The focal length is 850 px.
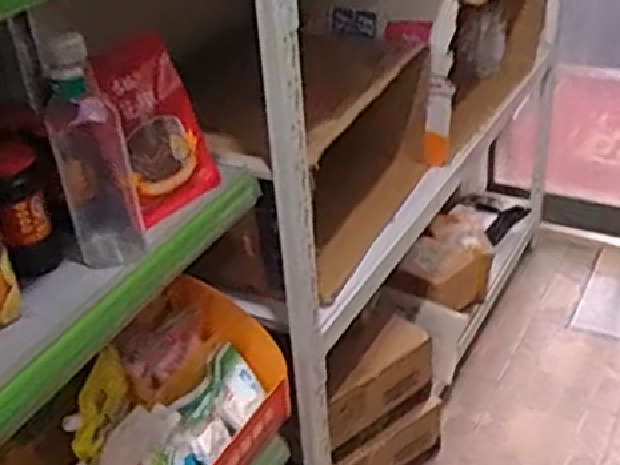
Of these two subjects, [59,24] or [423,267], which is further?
[423,267]

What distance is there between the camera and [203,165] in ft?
3.329

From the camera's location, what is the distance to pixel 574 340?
2.116 m

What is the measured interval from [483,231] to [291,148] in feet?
3.627

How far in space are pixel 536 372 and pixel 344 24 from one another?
938mm

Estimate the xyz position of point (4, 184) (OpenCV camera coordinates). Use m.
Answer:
(-0.315, -0.049, 0.872)

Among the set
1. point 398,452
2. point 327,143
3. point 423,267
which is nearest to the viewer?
point 327,143

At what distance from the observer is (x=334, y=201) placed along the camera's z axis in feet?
5.193

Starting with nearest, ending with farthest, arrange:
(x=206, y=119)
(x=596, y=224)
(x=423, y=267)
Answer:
(x=206, y=119), (x=423, y=267), (x=596, y=224)

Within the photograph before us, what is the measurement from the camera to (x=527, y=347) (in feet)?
6.838

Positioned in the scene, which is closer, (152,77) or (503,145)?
(152,77)

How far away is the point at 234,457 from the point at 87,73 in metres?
0.596

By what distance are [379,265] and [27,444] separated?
657 mm

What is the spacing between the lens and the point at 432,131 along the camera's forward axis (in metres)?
1.680

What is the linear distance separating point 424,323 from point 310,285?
70.8 centimetres

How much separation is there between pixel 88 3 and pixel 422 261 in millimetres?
1207

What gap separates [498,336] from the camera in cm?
210.5

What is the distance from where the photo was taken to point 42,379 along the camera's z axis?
78.3cm

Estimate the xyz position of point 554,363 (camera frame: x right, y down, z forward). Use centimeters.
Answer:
(59.0, 31.8, 204.6)

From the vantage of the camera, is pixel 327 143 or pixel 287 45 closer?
pixel 287 45

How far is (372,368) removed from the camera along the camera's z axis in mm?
1522

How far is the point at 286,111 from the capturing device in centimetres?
107.9

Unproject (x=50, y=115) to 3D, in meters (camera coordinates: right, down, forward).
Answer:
(-0.257, -0.115, 0.840)
